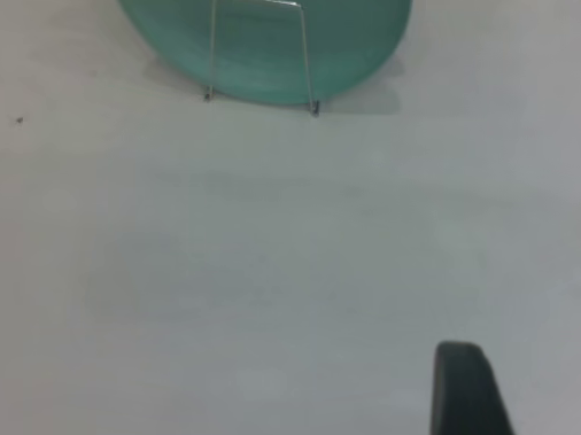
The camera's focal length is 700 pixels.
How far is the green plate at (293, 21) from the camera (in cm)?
51.7
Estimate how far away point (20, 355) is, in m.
0.436
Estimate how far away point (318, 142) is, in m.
0.534
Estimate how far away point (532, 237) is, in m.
0.500
